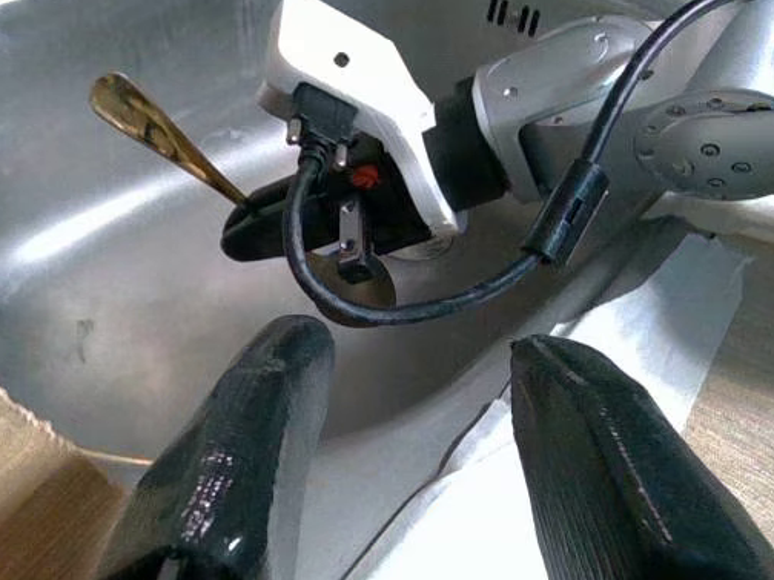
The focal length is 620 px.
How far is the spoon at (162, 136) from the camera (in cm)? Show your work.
True span ≈ 8.2 cm
Edge pixels: (95, 83), (244, 202)
Span in the image = √((244 − 95)² + (202 − 83)²) = 191 px
Depth = focal length × true span / span in the image = 620 × 8.2 / 191 = 26.6 cm
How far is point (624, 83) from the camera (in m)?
0.20
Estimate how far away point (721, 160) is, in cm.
20.5
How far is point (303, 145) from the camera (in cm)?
20.4
